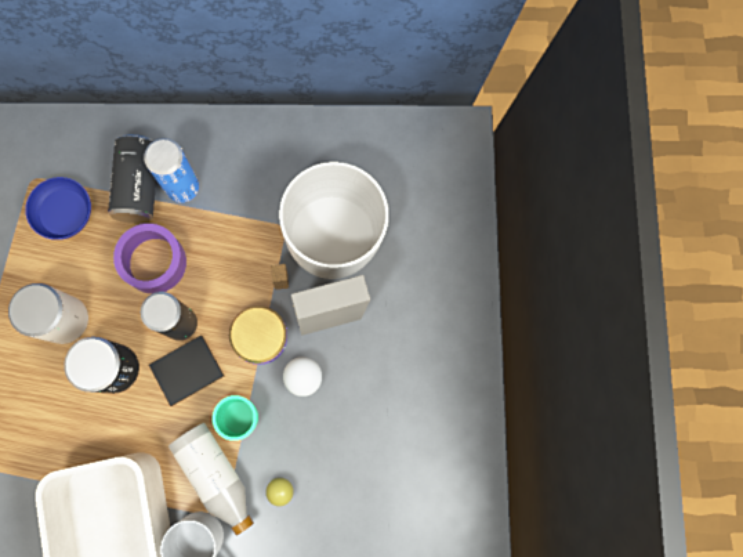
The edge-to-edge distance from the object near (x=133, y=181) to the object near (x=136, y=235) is 1.1 centimetres.
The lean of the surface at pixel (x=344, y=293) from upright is 90 deg.
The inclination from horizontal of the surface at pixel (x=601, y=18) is 90 deg.
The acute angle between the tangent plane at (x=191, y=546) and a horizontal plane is 0 deg.
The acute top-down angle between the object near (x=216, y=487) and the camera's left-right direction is 56 deg.
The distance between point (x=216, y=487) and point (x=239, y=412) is 11.6 centimetres.
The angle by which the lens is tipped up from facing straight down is 12 deg.
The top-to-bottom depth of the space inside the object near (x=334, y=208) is 12.1 centimetres.
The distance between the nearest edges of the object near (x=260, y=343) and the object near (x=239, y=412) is 5.2 centimetres.
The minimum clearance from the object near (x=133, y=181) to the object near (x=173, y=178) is 0.8 centimetres.
